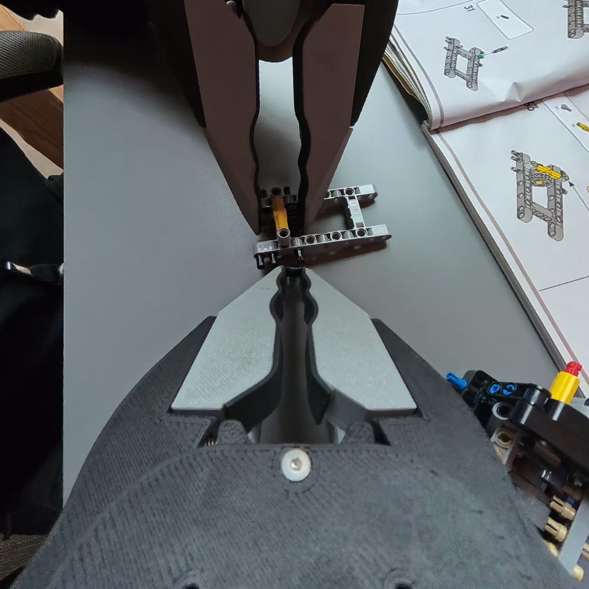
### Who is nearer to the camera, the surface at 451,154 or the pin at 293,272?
The pin at 293,272

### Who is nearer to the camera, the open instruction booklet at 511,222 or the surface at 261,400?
The surface at 261,400

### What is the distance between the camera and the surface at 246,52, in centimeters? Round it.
10 centimeters

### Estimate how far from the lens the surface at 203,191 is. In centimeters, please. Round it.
19 centimeters

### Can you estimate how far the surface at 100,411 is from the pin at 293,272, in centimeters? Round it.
14 centimeters

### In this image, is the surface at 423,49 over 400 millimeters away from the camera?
No

